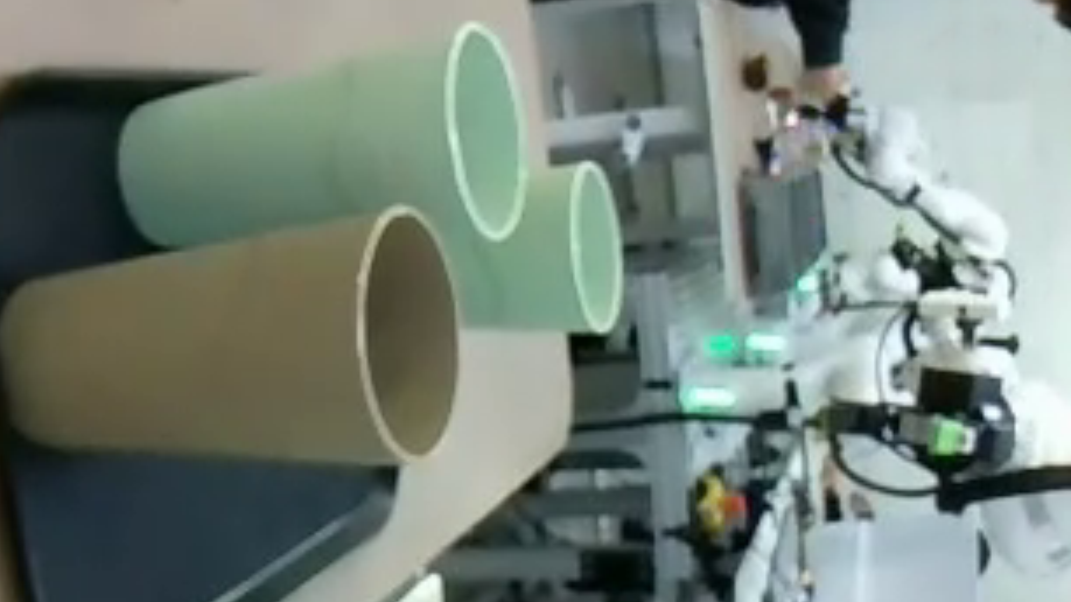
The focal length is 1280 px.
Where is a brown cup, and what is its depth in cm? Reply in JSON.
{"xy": [236, 334], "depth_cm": 40.8}
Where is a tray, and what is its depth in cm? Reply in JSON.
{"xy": [190, 568], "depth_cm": 58.4}
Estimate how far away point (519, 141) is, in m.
0.532
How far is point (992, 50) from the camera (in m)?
4.550
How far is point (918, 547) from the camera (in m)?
2.491
